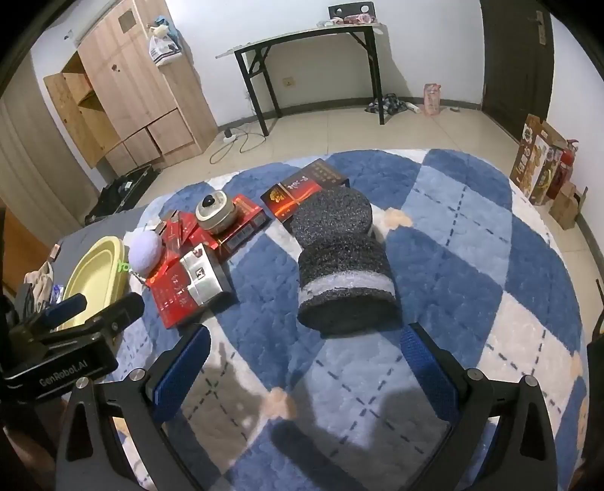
If the robot picked up the pale yellow basin at pixel <108, 254>, it would carry it to the small pot at pixel <217, 213> by moving it to the right in the frame.
Against the small pot at pixel <217, 213>, in depth from the camera, the pale yellow basin at pixel <108, 254> is farther.
